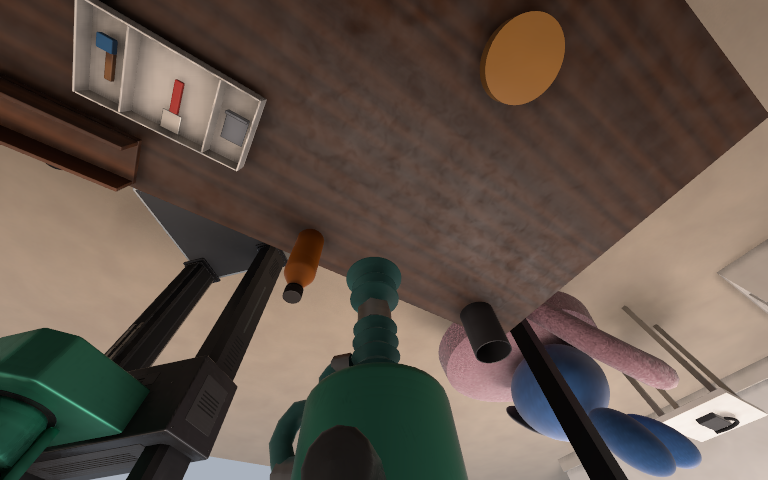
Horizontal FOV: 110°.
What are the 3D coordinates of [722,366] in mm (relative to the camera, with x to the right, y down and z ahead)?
(2953, 1104, 2377)

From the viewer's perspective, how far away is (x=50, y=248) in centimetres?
144.6

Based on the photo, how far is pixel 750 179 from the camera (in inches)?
56.35

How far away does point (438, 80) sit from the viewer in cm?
44.7

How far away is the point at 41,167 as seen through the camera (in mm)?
1227

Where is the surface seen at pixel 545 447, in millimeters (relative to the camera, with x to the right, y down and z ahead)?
(1834, 2356, 3094)

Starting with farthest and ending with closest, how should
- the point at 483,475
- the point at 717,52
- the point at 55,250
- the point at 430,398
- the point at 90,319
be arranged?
the point at 483,475, the point at 90,319, the point at 55,250, the point at 717,52, the point at 430,398

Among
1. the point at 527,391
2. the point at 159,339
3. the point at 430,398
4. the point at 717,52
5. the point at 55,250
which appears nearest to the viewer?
the point at 430,398

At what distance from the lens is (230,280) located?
5.304ft

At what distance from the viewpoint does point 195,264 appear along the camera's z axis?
1.209 metres

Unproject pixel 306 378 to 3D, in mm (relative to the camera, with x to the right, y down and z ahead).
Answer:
(-618, 1104, 2172)

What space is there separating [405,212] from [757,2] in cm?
168.1

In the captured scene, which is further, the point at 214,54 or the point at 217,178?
the point at 217,178

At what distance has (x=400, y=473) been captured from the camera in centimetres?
4.8

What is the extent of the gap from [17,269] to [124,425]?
5.825 ft

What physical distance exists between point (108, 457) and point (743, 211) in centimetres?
285.1

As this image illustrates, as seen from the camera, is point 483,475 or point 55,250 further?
point 483,475

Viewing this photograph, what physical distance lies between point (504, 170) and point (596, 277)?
169.9 cm

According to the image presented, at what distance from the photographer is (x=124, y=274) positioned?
1.557m

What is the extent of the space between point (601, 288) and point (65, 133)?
7.991 ft

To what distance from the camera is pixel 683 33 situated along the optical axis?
0.429 metres

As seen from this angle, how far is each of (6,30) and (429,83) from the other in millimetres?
616

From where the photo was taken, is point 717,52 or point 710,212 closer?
point 717,52
